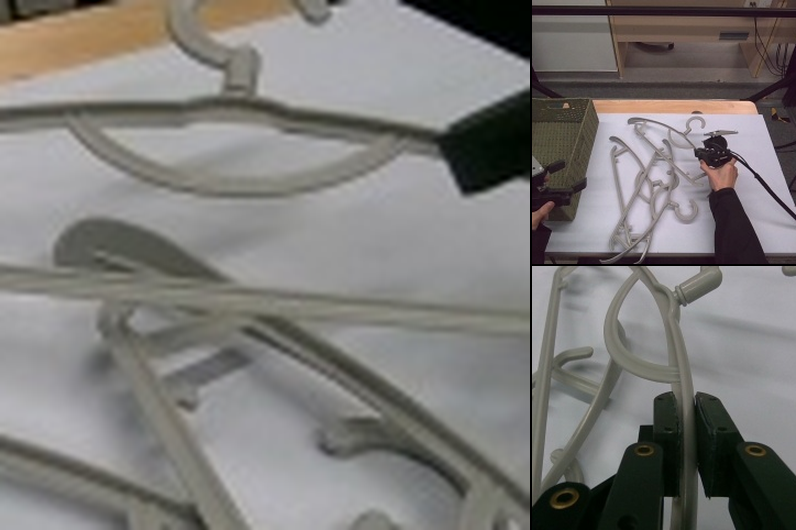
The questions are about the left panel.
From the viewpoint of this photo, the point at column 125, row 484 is 0.332 metres away.
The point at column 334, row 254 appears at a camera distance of 0.495 metres.
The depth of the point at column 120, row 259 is 0.428 metres.
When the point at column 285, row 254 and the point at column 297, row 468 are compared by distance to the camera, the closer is the point at column 297, row 468.
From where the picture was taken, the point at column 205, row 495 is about 0.327 metres away.
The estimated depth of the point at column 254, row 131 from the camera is 0.574 metres.
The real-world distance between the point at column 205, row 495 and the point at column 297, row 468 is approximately 0.053 metres.
